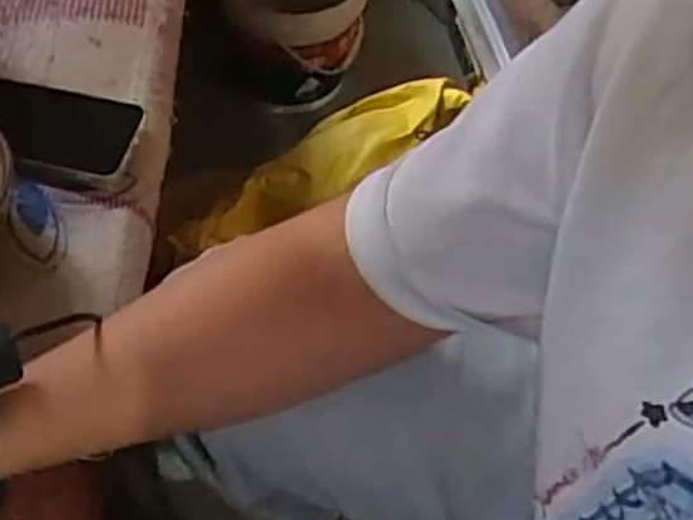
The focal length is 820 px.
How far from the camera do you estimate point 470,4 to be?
787 millimetres

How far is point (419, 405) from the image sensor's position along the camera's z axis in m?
0.424

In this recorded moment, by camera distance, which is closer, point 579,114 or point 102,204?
point 579,114

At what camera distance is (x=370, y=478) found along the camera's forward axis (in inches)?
17.49

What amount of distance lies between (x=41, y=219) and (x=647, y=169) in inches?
13.49

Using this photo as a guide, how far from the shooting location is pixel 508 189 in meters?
0.298

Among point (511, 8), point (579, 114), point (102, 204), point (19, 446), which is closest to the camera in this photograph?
point (579, 114)

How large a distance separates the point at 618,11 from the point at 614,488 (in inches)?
6.04

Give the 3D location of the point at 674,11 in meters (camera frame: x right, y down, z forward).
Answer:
(0.084, -0.066, 0.241)

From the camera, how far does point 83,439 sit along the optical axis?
343mm

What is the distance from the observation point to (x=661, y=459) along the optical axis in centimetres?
27.6

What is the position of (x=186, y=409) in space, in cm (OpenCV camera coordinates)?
(-7.1, 6.6, 35.7)

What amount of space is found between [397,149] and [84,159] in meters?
0.361

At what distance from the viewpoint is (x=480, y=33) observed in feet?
2.582

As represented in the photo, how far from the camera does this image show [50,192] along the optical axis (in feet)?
1.582

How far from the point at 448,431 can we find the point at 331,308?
111 mm

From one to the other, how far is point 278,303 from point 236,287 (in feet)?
0.065

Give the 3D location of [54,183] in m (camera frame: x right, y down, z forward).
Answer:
(-0.182, -0.048, 0.487)

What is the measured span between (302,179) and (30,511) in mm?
507

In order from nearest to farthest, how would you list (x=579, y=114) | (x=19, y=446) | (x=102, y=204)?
(x=579, y=114) < (x=19, y=446) < (x=102, y=204)

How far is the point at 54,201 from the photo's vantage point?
0.479m

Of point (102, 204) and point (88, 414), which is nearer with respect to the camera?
point (88, 414)

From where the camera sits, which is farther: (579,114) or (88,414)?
(88,414)
